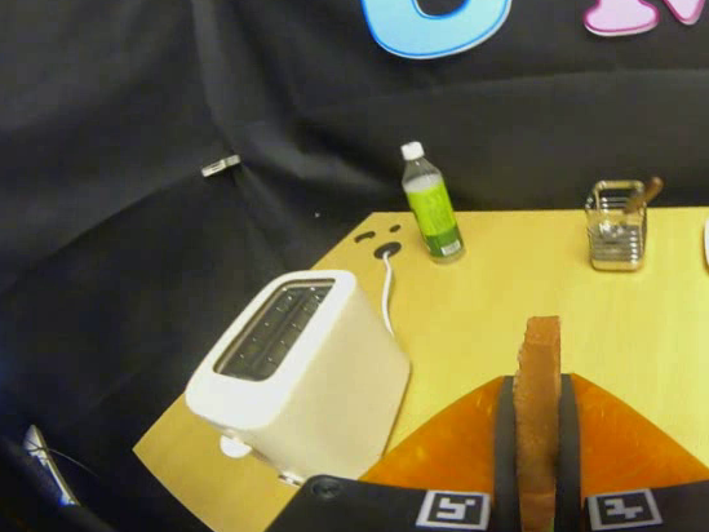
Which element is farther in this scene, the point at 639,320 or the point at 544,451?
the point at 639,320

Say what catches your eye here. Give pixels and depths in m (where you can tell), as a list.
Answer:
- white cord (386,291)
- orange board (630,443): 0.085 m
- bottle (430,203): 0.621 m
- metal utensil holder (616,227): 0.460 m
- white toaster (297,375): 0.302 m

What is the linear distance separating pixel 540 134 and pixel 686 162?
0.258 metres

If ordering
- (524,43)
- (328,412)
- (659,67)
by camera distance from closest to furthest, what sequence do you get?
(328,412)
(659,67)
(524,43)

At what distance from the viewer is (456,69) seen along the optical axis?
2.109 feet

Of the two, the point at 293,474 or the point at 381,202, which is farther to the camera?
the point at 381,202

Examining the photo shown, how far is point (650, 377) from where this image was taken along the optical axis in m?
0.333

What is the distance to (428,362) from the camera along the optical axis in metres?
0.496

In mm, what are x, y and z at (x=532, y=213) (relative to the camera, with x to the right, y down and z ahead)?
(315, -106, 699)

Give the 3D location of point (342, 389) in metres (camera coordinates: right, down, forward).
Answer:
(-0.017, 0.116, 0.345)

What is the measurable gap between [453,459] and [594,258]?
49.9cm

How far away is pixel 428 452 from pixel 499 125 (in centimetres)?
69.2

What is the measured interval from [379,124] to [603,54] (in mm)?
461

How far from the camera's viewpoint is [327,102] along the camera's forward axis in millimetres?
855

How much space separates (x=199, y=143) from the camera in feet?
3.252

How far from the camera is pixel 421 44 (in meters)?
0.650

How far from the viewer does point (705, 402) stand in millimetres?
274

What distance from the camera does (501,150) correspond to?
0.693 meters
